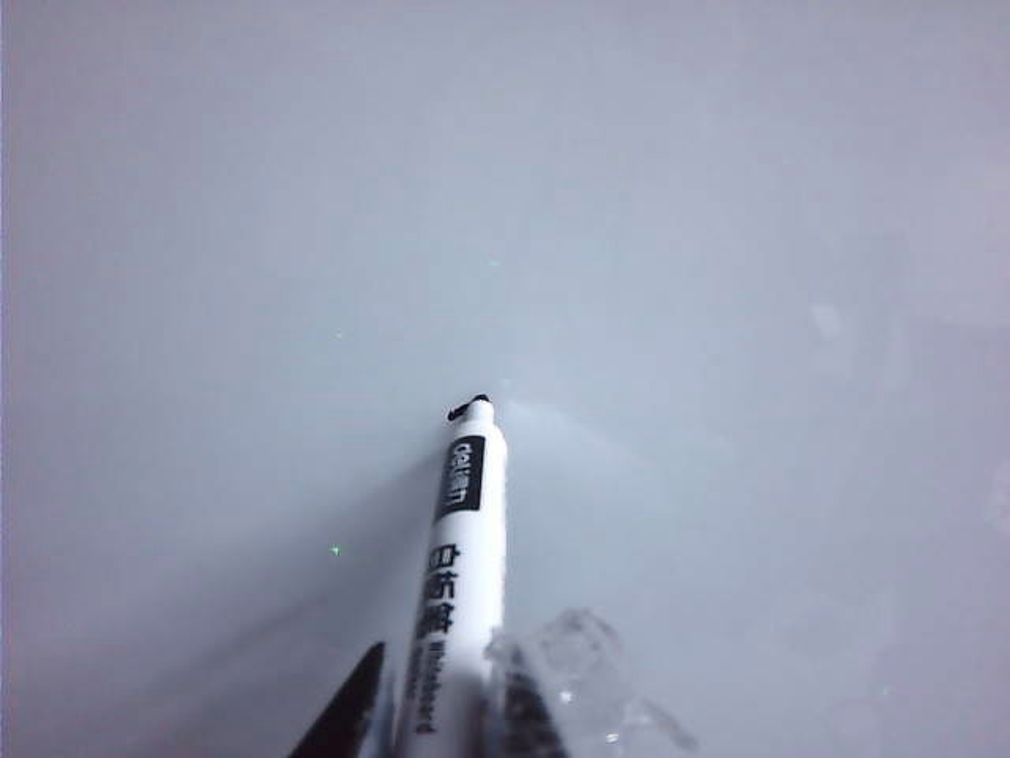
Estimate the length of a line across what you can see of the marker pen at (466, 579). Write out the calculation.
Physical span: about 1.3 cm
Opposite edges: (425, 573), (503, 586)
Span in the image = sqrt((503 - 425)^2 + (586 - 573)^2) = 79 px
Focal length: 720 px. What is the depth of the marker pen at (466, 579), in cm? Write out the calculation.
Depth = focal length * physical span / span in the image = 720 * 1.3 / 79 = 11.8 cm
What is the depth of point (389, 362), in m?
0.19
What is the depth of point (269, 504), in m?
0.20
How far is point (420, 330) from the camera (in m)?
0.19
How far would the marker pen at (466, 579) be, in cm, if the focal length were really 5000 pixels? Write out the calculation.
Depth = focal length * physical span / span in the image = 5000 * 1.3 / 79 = 82.3 cm
